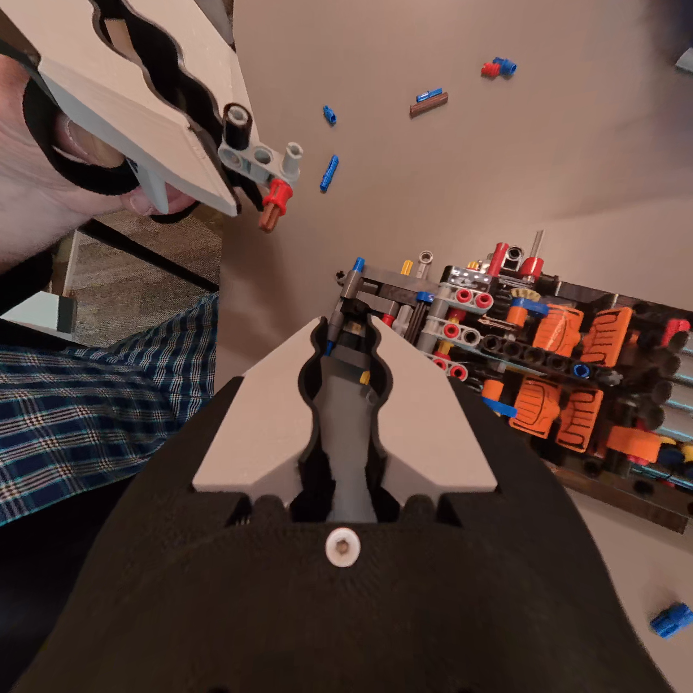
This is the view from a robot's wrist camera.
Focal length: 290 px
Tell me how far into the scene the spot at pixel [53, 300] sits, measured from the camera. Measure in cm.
133.4
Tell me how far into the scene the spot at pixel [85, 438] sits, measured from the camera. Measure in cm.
18.3
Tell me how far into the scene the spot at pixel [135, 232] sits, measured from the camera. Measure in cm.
138.2
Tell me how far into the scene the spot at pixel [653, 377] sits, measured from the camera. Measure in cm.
10.3
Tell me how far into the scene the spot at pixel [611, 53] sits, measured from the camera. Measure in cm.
16.3
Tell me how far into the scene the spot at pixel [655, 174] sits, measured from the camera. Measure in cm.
14.7
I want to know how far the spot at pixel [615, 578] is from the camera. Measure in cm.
12.3
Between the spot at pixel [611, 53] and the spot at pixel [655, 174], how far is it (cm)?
8.0
